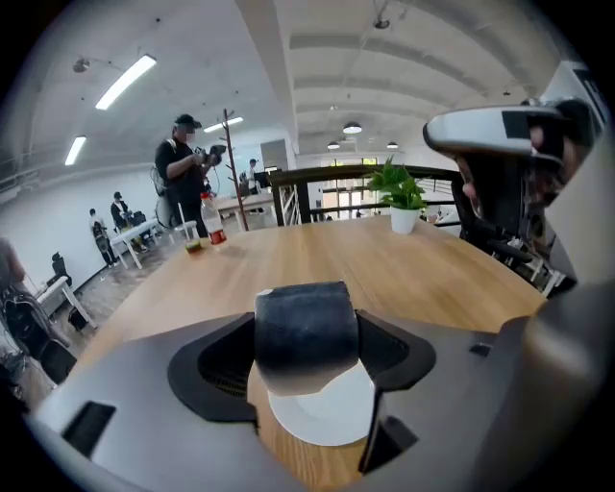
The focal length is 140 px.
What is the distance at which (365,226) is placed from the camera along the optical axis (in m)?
0.588

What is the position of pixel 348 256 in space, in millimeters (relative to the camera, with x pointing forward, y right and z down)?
(398, 115, 32)

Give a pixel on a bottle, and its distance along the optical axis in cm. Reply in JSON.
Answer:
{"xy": [209, 220], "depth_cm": 44.5}

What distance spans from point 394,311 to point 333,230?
40.7 centimetres

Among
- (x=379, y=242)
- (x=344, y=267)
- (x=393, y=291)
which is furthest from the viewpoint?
(x=379, y=242)

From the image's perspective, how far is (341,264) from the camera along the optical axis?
36.5 cm

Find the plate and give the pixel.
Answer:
[326, 429]

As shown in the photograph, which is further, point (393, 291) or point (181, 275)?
point (181, 275)

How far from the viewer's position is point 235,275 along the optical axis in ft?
1.179

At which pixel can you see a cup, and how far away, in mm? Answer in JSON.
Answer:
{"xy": [192, 235], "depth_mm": 520}

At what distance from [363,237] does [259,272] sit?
1.176 feet

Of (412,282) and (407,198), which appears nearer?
(412,282)

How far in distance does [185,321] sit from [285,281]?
0.235 m

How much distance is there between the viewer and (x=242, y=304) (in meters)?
0.269

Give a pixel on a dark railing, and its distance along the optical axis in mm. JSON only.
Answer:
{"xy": [318, 178], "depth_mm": 720}

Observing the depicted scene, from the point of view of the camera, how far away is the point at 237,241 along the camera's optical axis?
1.865 ft

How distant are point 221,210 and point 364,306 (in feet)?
5.838

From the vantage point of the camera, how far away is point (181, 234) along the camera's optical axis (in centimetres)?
48.7

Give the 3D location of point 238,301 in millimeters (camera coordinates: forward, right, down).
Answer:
(277, -143, 118)

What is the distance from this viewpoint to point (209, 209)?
44.1 cm

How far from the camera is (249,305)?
10.47 inches
